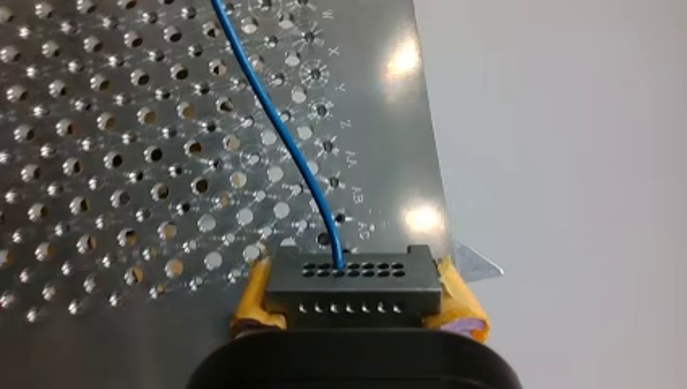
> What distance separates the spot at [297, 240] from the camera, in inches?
Approx. 10.4 in
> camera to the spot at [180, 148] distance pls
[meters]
Approx. 0.257 m
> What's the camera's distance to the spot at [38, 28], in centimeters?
Approx. 24.9 cm
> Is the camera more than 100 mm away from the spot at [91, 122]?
Yes
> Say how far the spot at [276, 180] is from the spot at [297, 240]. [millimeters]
Approx. 34 mm
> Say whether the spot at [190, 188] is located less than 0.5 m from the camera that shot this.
Yes
